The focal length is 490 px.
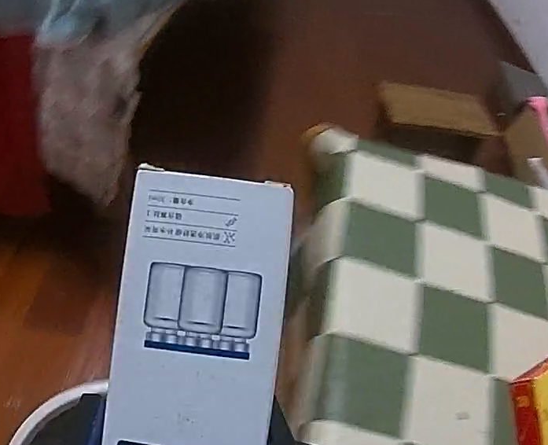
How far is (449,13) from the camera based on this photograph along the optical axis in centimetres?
200.4

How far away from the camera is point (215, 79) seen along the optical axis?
4.363 ft

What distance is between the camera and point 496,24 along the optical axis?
199.3cm

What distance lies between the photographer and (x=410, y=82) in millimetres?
1507

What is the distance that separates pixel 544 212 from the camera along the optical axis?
52.6 cm

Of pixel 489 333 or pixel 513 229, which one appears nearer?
pixel 489 333

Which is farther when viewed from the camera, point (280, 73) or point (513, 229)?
point (280, 73)

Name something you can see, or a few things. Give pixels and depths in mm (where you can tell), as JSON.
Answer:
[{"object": "white round bin", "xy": [39, 439]}, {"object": "checkered table", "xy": [487, 298], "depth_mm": 430}, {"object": "tall pale blue carton", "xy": [196, 376], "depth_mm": 94}, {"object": "cardboard box", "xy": [432, 117], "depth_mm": 1013}]

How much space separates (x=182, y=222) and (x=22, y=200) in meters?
0.841

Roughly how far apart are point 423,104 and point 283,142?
36.0 centimetres

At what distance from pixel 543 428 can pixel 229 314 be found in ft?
0.454

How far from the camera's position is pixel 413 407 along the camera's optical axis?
35.0cm

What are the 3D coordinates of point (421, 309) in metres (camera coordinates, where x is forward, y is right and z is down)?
(0.410, 0.133, 0.073)

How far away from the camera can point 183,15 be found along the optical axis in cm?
158.2

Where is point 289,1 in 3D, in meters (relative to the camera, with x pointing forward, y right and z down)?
(1.769, 0.093, -0.867)

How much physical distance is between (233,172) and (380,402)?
31.78 inches

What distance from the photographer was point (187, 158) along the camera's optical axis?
1.104 metres

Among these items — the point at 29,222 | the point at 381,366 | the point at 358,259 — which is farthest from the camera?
the point at 29,222
